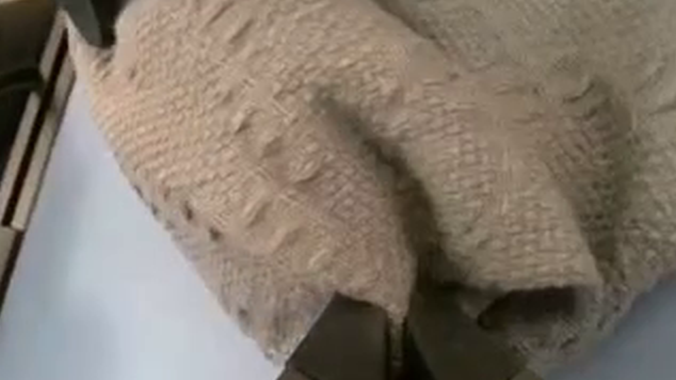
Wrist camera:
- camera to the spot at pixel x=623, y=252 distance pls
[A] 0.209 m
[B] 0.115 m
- B
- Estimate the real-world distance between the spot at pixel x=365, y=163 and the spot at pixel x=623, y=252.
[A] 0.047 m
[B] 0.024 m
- A
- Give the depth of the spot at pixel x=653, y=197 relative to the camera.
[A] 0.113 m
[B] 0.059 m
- A
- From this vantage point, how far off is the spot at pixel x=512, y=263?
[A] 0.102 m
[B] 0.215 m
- A
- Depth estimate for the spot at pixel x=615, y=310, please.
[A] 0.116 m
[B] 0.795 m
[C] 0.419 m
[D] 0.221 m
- A
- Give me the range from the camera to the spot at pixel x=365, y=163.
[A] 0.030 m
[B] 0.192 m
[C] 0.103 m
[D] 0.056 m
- C
